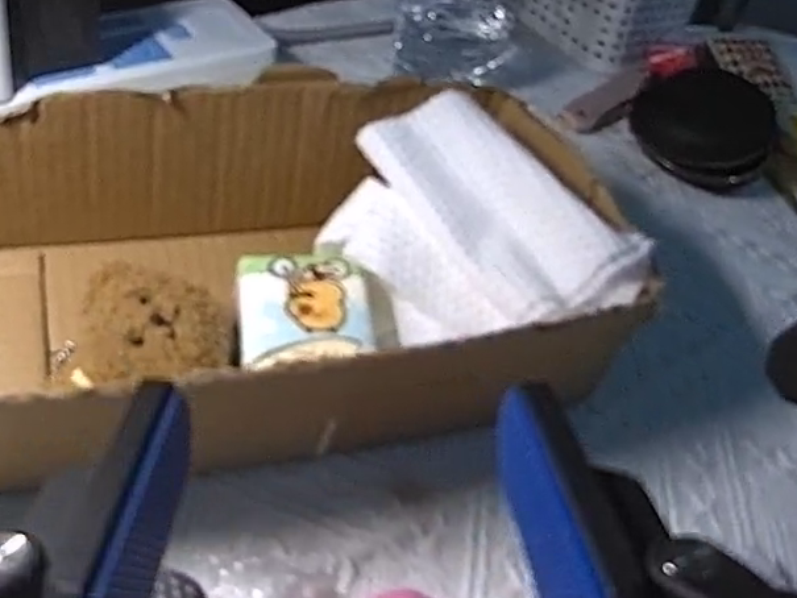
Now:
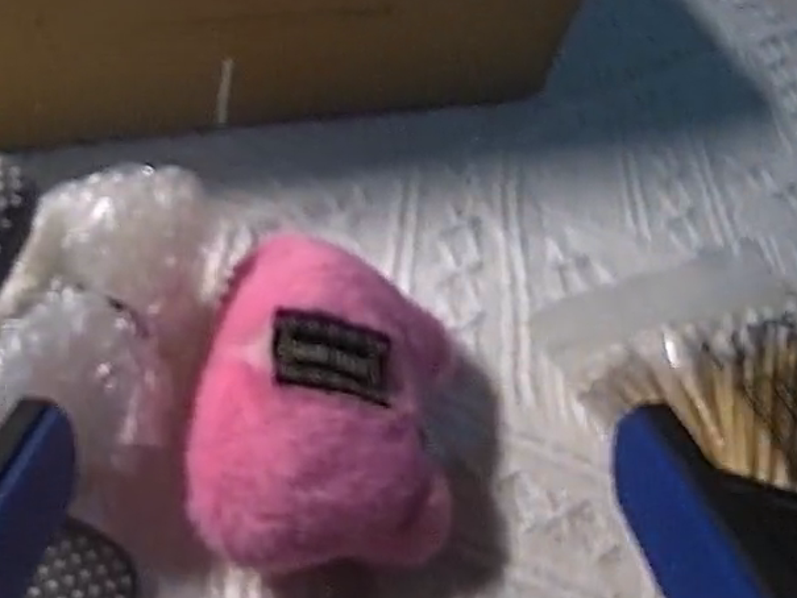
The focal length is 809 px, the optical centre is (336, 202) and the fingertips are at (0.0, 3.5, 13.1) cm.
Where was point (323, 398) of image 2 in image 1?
out of view
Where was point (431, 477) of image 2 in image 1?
out of view
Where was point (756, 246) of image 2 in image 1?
[768, 531]
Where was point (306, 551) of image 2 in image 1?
out of view
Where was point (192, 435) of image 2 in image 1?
out of view
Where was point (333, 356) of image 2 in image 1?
out of view
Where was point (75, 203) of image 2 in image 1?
out of view
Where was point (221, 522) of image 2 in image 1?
out of view
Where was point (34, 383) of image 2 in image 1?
out of view
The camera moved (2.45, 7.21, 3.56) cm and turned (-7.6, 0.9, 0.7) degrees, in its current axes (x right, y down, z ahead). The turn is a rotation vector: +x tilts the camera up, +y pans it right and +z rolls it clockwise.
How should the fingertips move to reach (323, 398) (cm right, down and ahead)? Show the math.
Same point in image 1: out of view, so can't triangulate
Depth by eye: about 14.2 cm
Right of the camera = (x - centre x) * depth / focal length = (323 - 336) * 14.2 / 809 = -0.2 cm
Down from the camera = (y - centre y) * depth / focal length = (398 - 202) * 14.2 / 809 = 3.4 cm
From the fingertips = (right, down, depth) - fingertips = (-0.2, 3.4, 14.2) - (0.0, 3.5, 13.1) = (-0.2, -0.1, 1.1) cm
Is that point where the fingertips would close? maybe
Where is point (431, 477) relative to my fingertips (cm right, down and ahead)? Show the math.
Same point in image 1: out of view, so can't triangulate
Depth by eye: about 14.7 cm
Right of the camera: about 1.8 cm
Down from the camera: about 5.2 cm
From the fingertips = (right, down, depth) - fingertips = (1.8, 5.2, 14.7) - (0.0, 3.5, 13.1) = (1.8, 1.7, 1.6) cm
Is that point where the fingertips would close? no
